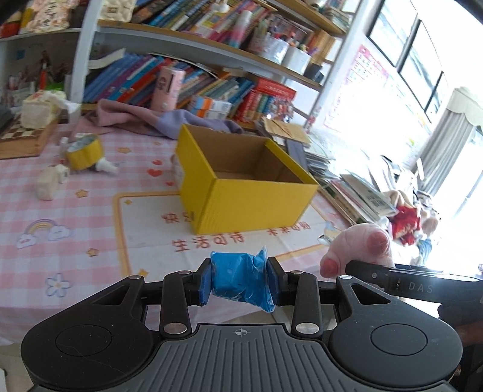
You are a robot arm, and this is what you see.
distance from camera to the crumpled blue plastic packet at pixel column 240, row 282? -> 129 millimeters
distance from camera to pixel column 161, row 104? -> 643 millimeters
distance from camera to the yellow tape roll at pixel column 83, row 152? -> 353 millimeters
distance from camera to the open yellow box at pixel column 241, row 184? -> 343 millimeters
